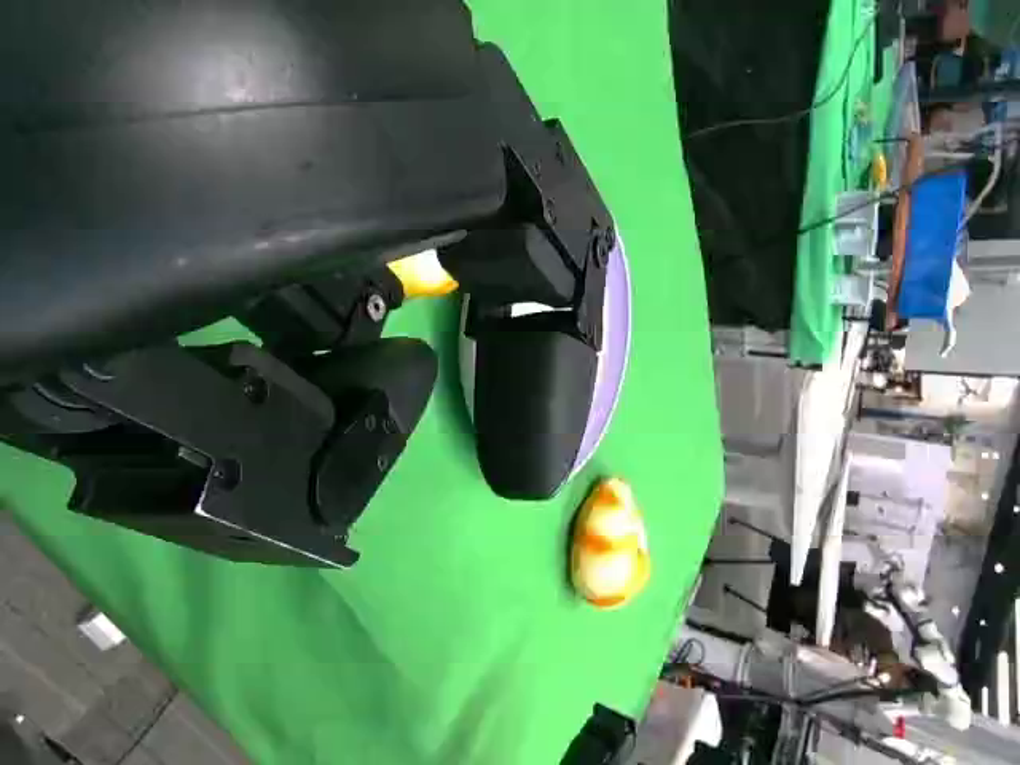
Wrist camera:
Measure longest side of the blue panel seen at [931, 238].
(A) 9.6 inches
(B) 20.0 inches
(A)
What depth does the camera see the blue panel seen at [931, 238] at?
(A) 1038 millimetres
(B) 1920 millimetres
(A)
